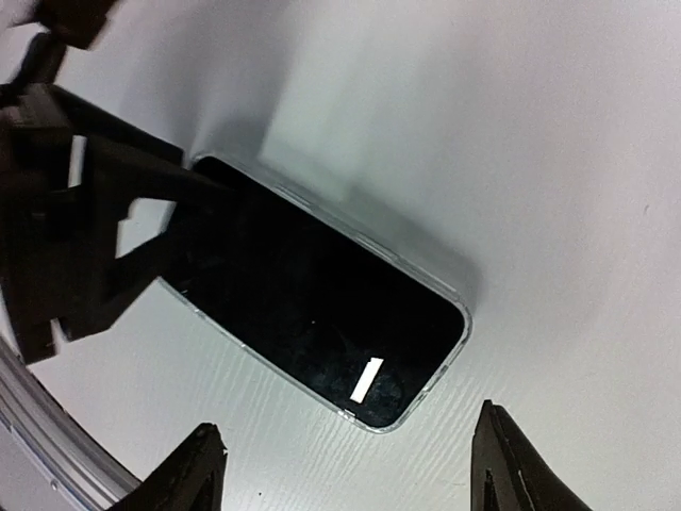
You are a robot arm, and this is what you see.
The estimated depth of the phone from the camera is sixteen centimetres.
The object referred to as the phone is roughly thirteen centimetres long.
